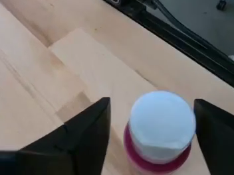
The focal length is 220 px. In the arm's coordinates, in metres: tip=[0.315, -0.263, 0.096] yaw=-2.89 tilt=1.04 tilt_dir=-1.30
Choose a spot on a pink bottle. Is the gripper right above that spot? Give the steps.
Pink bottle: at (160, 136)
Where the gripper would land: (153, 112)
Error right in the image ≈ 0.001 m
Error up in the image ≈ -0.019 m
Image right, in the arm's axes = (cos(yaw), sin(yaw)) = (cos(-2.89), sin(-2.89)) = (-0.969, -0.249)
Image up, in the arm's axes = (-sin(yaw), cos(yaw)) = (0.249, -0.969)
Move = error right · image right + error up · image up = 0.001 · (-0.969, -0.249) + (-0.019) · (0.249, -0.969) = (-0.006, 0.018) m
Target = tip + move = (0.315, -0.263) + (-0.006, 0.018) = (0.309, -0.245) m
Distance to move = √((-0.006)² + 0.018²) = 0.019 m
Lined up (within 0.02 m)? 0.019 < 0.02, so yes
